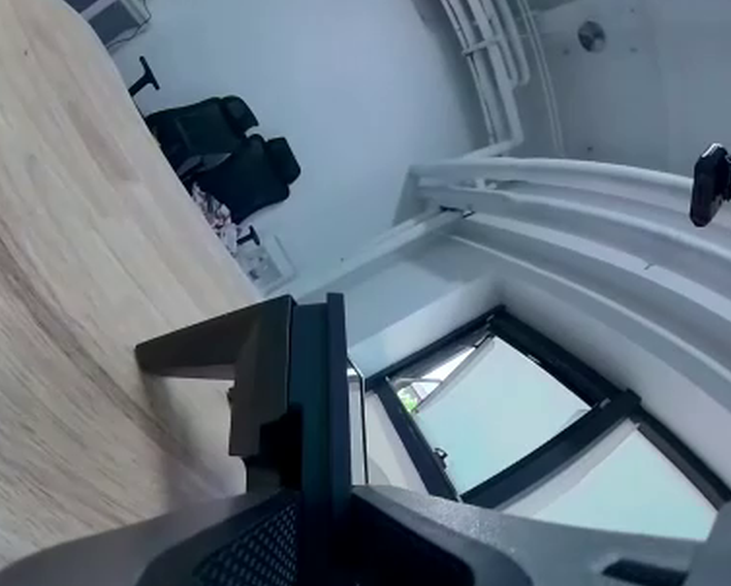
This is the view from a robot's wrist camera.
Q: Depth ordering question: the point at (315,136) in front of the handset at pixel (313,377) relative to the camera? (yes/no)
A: no
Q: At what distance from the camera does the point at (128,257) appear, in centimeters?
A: 17.3 centimeters
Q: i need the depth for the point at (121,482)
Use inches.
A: 3.0 inches
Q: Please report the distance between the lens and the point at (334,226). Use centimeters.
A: 244.2 centimeters
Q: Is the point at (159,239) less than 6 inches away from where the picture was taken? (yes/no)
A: no
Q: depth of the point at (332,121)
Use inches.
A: 84.9 inches
